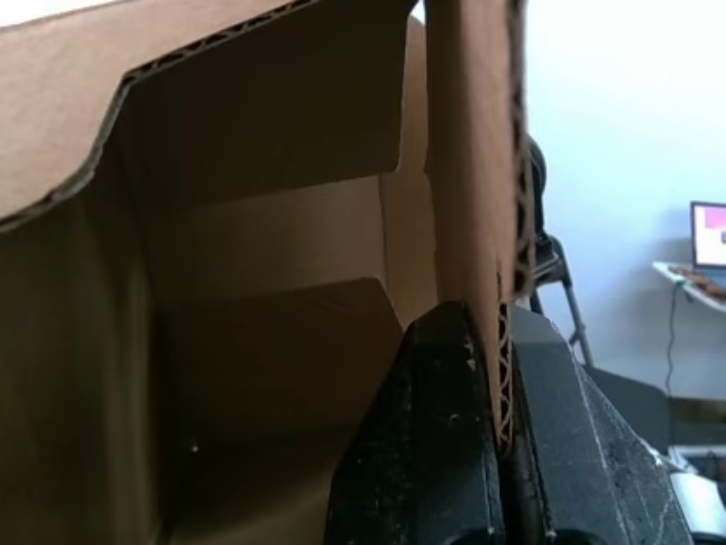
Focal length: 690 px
### Which is at a greater distance from the camera, pixel x=340, y=488 or pixel x=723, y=540?
pixel x=723, y=540

### How far off is pixel x=533, y=462 from whoever took this picture? Give it in mm. A rough figure will do. Just the number.
62

### Guess how far pixel x=410, y=488 is from the lens. Give it in mm. A rough figure will do. Just the number.
62

### In this photo, does pixel x=557, y=444 lie less than 200mm from the point the shot was taken from? (yes/no)
Yes

### Can you measure pixel x=410, y=488 to pixel x=340, y=488? Give it in mm. A rough figure will do. Just the number.
7

### So how far away from us is pixel x=413, y=336 in this picture? Give it in mm. A rough figure will do. Just the number.
79

